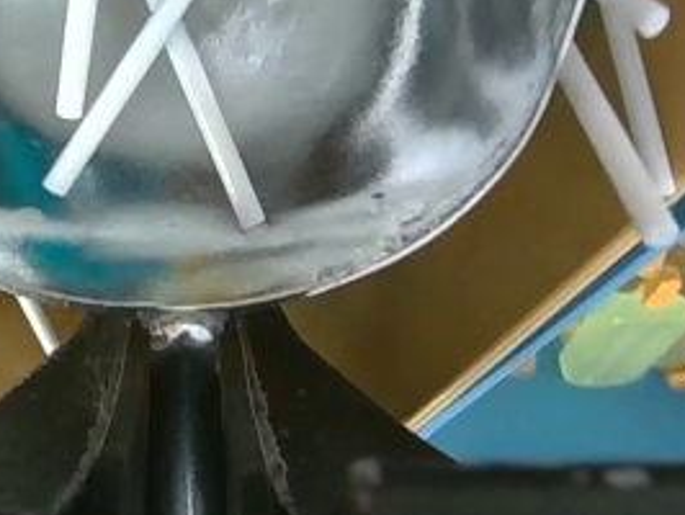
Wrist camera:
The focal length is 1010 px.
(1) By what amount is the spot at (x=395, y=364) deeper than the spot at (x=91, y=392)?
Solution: 0.046 m
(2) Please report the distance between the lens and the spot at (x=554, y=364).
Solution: 0.193 m
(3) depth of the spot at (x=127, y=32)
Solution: 0.095 m
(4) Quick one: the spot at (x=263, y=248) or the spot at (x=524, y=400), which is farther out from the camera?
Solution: the spot at (x=524, y=400)
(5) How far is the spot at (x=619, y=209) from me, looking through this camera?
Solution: 0.105 m
